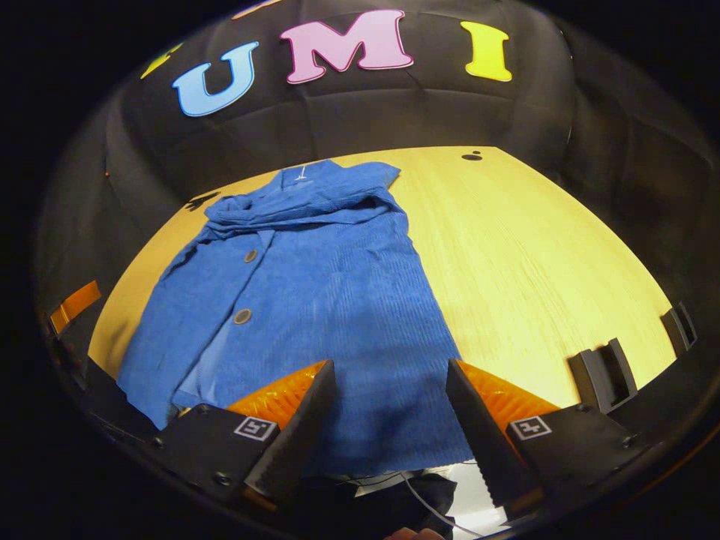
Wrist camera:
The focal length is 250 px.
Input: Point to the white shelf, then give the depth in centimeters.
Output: Not in this picture
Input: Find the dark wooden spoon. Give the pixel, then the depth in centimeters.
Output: Dark wooden spoon not visible
Input: Estimate the distance that separates point (311,119) and the collar near (314,172). Use centimeters. Leave out the unit.
Output: 24.3
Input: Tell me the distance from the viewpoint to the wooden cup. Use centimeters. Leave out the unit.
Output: Not in view
